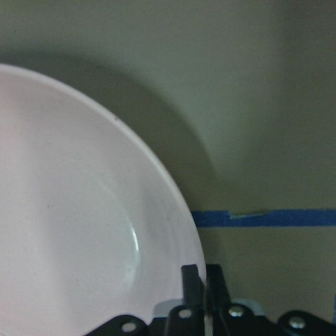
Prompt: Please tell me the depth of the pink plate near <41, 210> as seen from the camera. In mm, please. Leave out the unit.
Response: 178

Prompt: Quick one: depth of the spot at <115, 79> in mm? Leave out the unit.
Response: 162

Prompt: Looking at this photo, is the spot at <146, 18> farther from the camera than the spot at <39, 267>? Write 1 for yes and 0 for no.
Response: 0

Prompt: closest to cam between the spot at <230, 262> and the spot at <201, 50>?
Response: spot at <201, 50>

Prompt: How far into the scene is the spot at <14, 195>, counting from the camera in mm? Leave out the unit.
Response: 178

